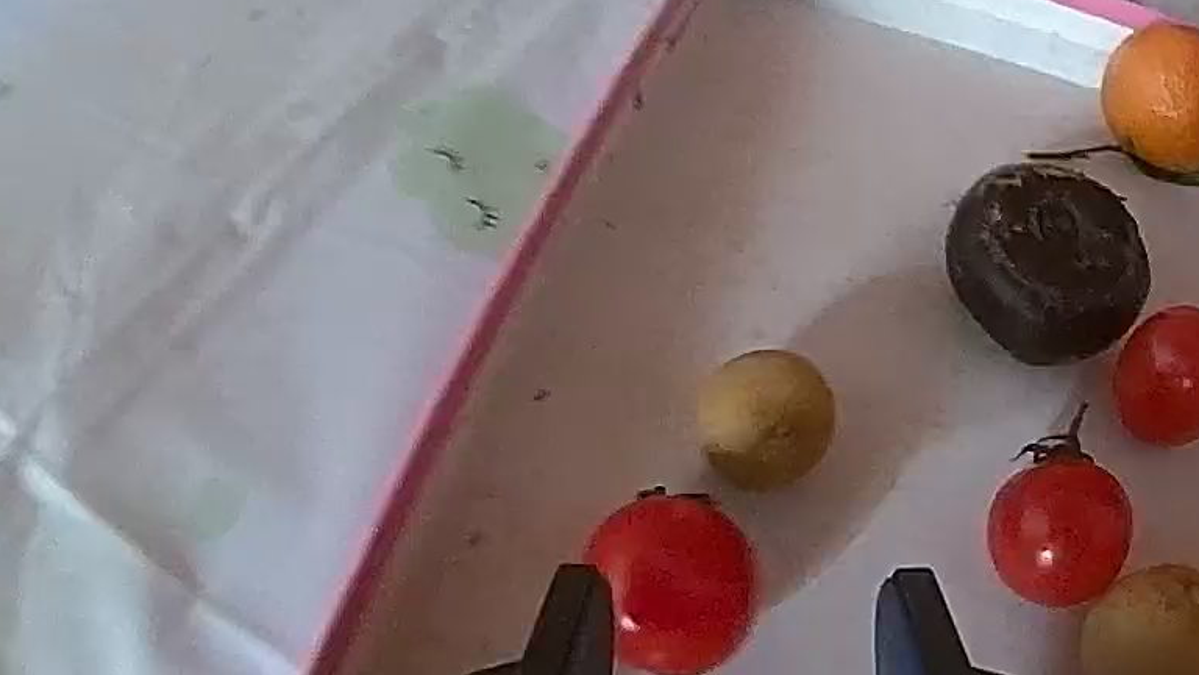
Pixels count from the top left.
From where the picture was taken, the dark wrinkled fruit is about 7 inches away.
